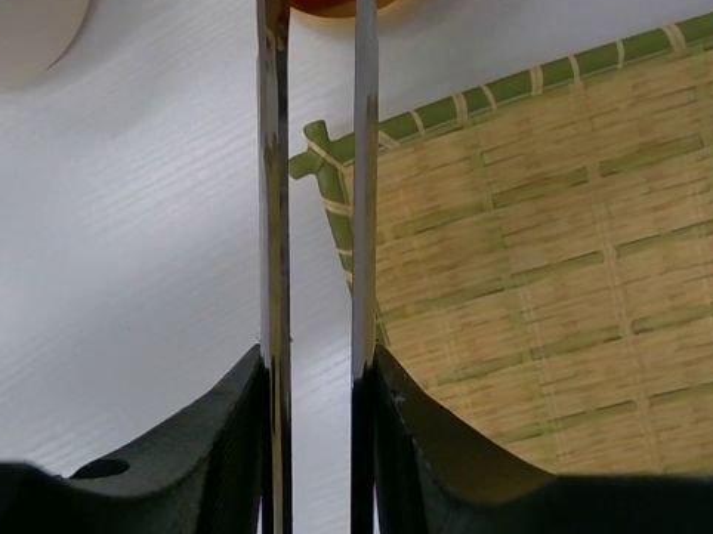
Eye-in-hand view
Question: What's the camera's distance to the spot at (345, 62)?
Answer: about 9.2 in

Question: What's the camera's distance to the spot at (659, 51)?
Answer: about 8.5 in

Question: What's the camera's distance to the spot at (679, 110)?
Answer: about 8.8 in

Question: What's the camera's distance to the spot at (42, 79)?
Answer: about 9.6 in

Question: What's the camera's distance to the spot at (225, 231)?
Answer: about 10.0 in

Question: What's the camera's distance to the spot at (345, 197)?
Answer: about 9.0 in

